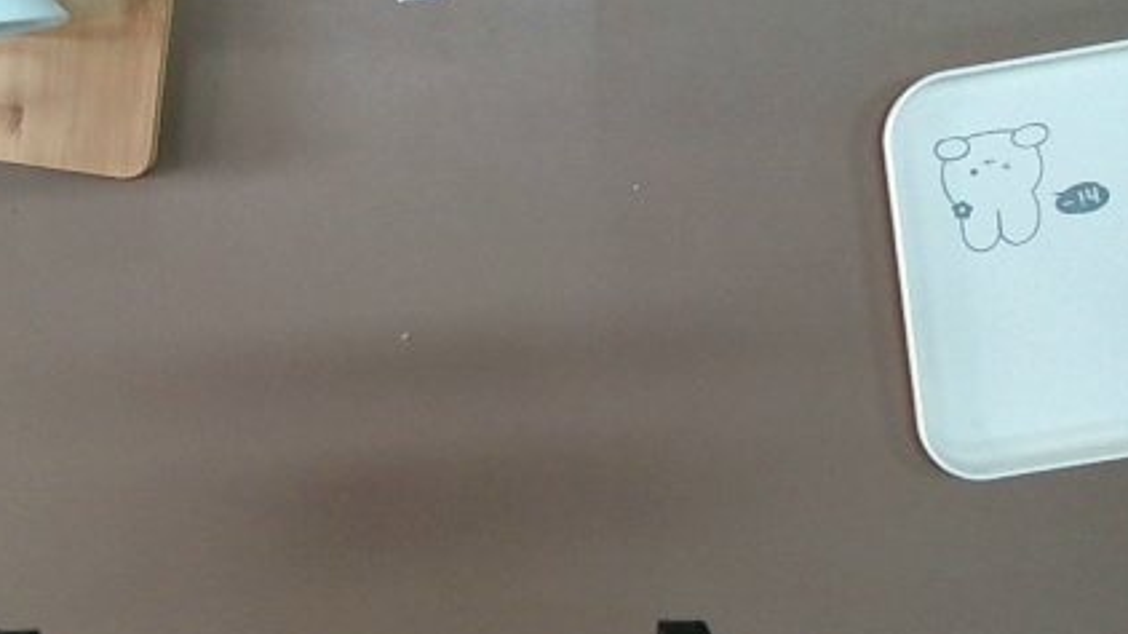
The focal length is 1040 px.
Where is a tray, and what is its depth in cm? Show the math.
Location: (1075, 191)
Edges: (1072, 51), (1120, 455)
Size in pixels = √((1120 - 1072)² + (455 - 51)²) = 407 px
True size ≈ 21.8 cm
Depth = focal length · true size / size in pixels = 1040 · 21.8 / 407 = 55.7 cm
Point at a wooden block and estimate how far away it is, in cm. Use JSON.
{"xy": [68, 97], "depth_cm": 54.3}
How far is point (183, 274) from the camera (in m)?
0.560
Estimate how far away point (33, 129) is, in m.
0.546
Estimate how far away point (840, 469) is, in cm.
56.1
